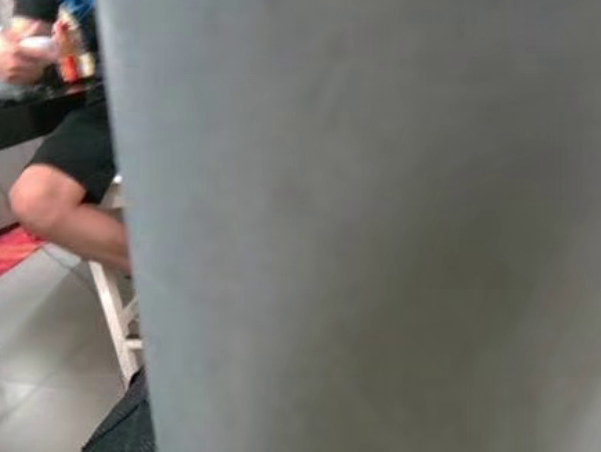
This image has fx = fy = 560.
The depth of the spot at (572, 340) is 0.047 m.
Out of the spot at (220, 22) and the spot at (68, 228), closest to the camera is the spot at (220, 22).
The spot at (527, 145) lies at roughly 0.041 m from the camera.
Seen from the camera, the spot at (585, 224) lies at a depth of 0.043 m.
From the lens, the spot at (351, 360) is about 0.046 m away.
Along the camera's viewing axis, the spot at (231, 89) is 0.043 m out.
